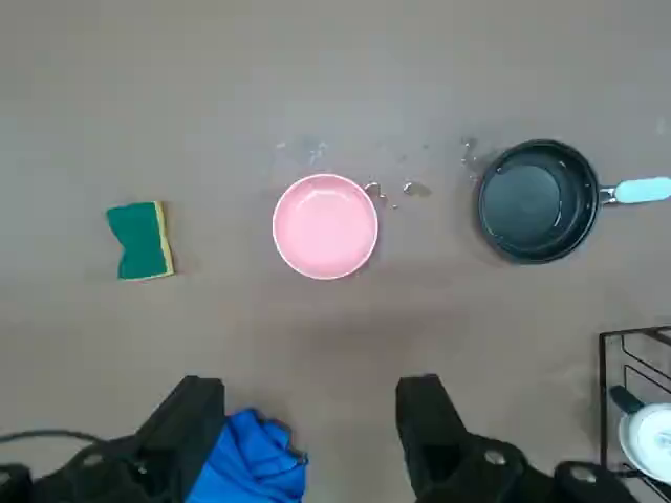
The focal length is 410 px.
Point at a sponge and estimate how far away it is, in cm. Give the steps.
Position in the image: (139, 241)
Endpoints: (133, 203), (146, 279)
Apparent span = sqrt((146 - 133)^2 + (279 - 203)^2) = 77 px
Physical span: about 10.5 cm
Distance from the camera = focal length * physical span / apparent span = 410 * 10.5 / 77 = 55.9 cm
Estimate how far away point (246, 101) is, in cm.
54.6
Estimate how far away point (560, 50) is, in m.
0.531
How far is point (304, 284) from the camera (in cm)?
58.2
